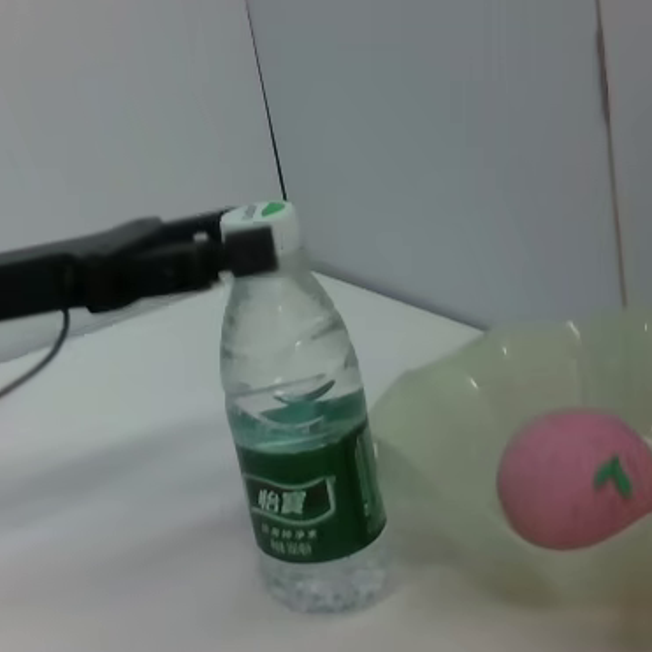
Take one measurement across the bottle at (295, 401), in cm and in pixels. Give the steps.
Real span ≈ 18.0 cm
Opposite edges: (256, 206), (337, 610)
Span in pixels = √((337 − 256)² + (610 − 206)²) = 412 px
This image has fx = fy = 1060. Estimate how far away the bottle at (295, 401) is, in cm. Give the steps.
Depth = focal length × real span / span in pixels = 1060 × 18.0 / 412 = 46.3 cm
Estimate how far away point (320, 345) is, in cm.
43.4
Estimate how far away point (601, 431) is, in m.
0.451
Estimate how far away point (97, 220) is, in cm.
86.9
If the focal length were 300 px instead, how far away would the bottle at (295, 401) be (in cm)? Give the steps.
Depth = focal length × real span / span in pixels = 300 × 18.0 / 412 = 13.1 cm
